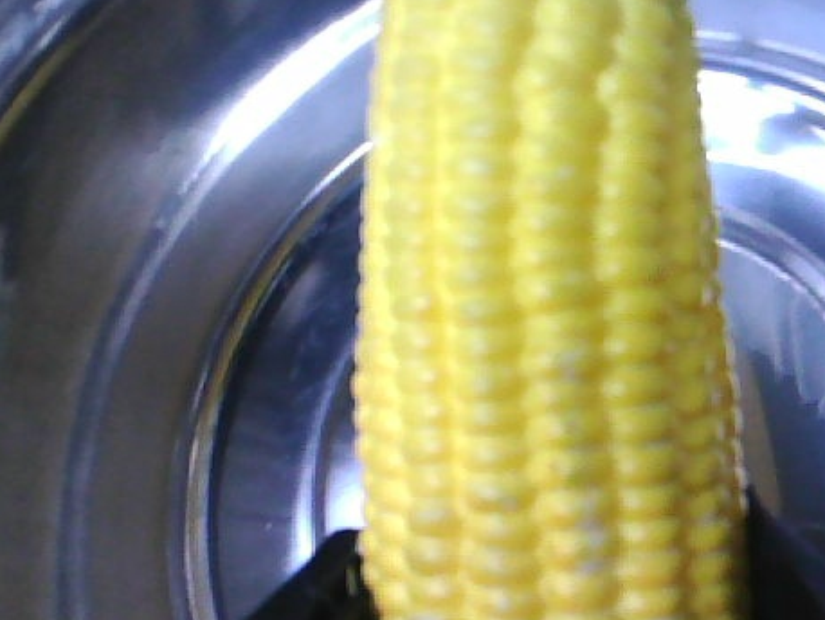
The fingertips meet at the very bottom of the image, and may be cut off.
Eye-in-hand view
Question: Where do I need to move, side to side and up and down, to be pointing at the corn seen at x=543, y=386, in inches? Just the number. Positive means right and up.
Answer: [-0.1, +1.5]

